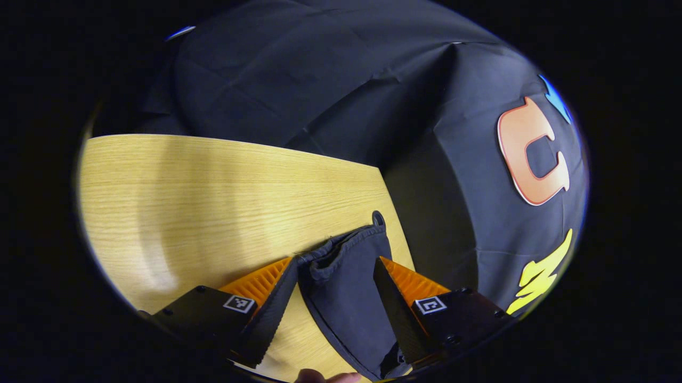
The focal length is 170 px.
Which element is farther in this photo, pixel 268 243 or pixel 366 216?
pixel 366 216

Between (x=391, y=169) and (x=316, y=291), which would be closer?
(x=316, y=291)

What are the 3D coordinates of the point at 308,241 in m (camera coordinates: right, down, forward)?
(-0.035, 0.056, 0.177)

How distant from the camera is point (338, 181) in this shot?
27.6cm

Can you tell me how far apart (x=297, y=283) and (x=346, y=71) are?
47.9 cm

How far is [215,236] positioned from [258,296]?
6.2cm

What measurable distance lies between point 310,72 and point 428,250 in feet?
1.908

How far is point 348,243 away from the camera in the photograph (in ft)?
0.662

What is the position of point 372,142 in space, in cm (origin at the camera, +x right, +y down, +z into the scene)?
(8.8, -16.8, 44.8)

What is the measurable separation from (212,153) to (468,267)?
20.69 inches

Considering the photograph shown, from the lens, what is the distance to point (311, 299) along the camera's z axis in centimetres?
13.8

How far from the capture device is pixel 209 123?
370 mm

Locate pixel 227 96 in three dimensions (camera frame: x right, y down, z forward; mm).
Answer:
(-311, -308, 312)

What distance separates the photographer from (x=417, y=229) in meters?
0.391

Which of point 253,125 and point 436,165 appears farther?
point 253,125

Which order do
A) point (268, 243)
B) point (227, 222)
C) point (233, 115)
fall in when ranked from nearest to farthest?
point (227, 222) → point (268, 243) → point (233, 115)

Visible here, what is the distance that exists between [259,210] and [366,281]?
0.577ft

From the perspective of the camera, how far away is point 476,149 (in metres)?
0.276

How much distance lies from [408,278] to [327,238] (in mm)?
120

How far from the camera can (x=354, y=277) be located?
0.632 feet

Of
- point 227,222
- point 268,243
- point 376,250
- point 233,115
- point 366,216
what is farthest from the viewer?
point 233,115

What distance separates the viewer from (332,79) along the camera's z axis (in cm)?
33.3

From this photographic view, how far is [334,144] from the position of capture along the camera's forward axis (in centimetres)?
50.2
